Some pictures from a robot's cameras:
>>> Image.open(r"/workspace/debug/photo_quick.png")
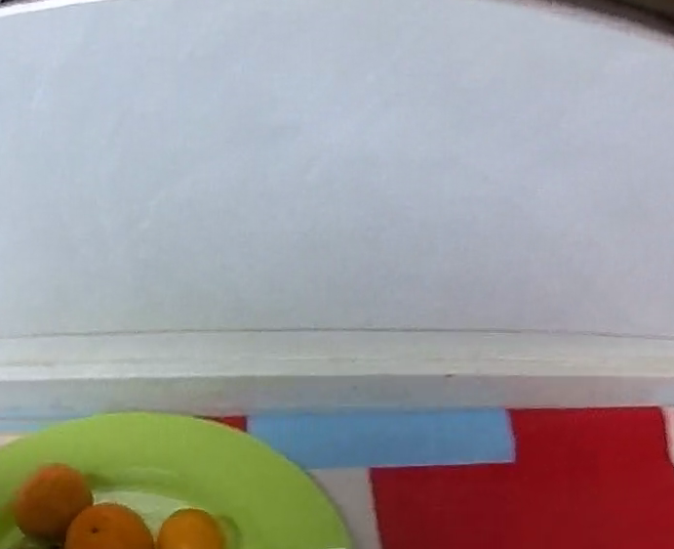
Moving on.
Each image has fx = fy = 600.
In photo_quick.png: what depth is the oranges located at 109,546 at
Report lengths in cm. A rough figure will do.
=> Its depth is about 22 cm.
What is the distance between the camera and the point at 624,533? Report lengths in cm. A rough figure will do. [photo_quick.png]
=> Roughly 29 cm.
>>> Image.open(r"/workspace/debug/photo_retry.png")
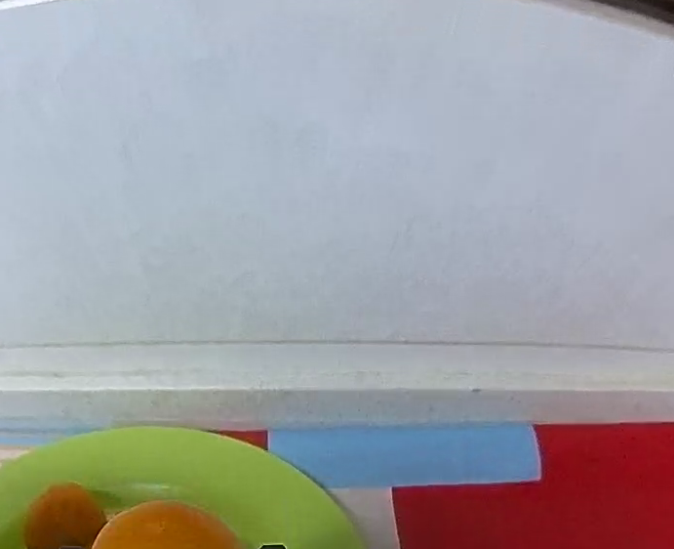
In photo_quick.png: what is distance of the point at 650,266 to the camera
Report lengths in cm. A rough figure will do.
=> Depth: 34 cm.
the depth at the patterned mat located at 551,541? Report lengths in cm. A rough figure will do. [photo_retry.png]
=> Roughly 28 cm from the viewpoint.
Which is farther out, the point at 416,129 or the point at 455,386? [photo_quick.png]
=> I think the point at 455,386.
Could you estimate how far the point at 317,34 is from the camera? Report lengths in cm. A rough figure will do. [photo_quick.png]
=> 26 cm or so.
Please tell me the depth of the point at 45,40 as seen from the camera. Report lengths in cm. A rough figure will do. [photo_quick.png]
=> Close to 24 cm.
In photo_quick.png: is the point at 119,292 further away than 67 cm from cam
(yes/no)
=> no
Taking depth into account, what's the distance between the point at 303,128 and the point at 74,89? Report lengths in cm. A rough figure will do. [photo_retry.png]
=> Approximately 10 cm.
